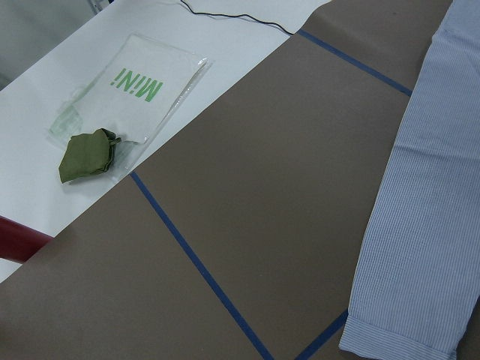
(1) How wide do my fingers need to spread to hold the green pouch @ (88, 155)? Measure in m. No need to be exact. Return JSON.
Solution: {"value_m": 0.12}
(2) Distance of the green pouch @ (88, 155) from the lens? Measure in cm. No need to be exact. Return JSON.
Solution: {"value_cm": 74}
